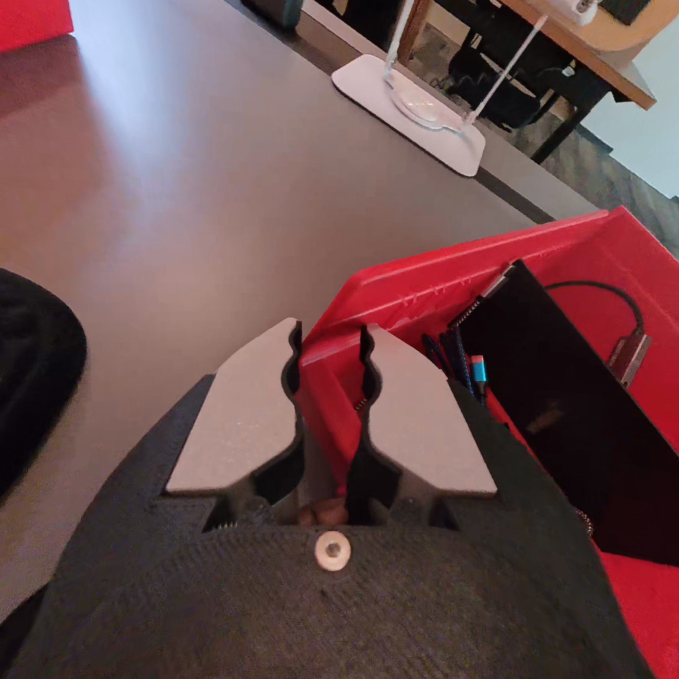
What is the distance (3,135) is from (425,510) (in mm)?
314

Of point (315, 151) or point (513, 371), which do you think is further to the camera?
point (315, 151)

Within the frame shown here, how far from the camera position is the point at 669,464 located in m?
0.164

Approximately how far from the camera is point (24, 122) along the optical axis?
0.654 ft

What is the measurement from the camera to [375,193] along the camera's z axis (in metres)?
0.314

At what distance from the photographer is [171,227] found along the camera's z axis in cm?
20.6

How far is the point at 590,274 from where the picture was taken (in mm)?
274

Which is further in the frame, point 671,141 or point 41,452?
point 671,141

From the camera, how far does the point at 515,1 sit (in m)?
1.109

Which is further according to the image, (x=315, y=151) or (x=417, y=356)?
(x=315, y=151)

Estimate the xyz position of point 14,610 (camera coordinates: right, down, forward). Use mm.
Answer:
(-118, 99, 104)

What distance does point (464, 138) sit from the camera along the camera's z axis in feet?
1.487

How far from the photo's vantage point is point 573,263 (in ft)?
0.913

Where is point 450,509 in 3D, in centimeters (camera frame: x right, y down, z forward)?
(2.2, 3.4, 6.0)

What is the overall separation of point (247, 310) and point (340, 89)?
1.149ft

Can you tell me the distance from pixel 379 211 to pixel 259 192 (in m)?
0.118

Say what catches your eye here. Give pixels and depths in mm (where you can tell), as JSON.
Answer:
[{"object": "usb-c cables", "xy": [457, 360]}, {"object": "red bin", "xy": [420, 296], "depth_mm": 155}, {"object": "hub", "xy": [631, 360], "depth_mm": 198}]

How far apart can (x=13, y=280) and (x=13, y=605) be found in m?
0.135
